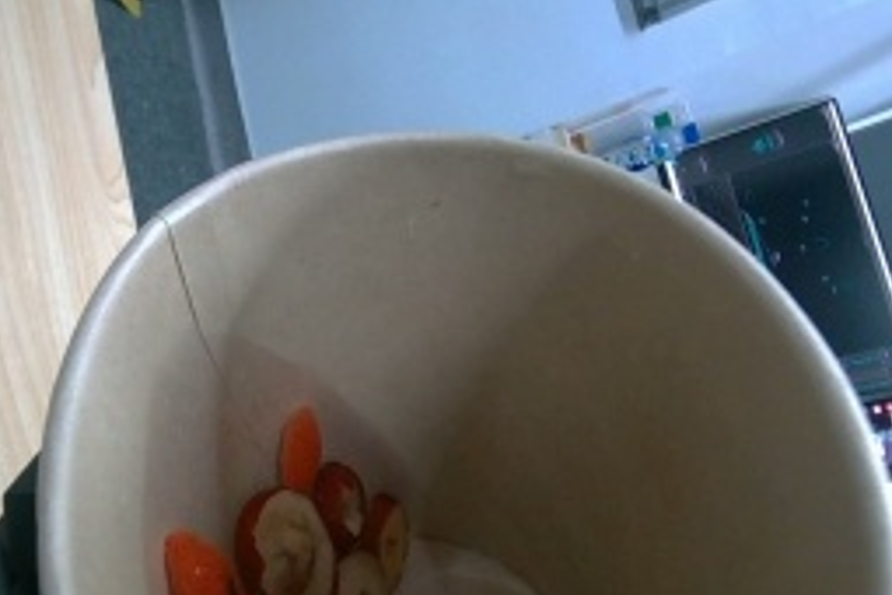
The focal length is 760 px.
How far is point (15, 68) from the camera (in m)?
0.45
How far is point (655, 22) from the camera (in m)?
1.29
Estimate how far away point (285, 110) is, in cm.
165.8
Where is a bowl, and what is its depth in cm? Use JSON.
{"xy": [554, 362], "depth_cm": 10.8}
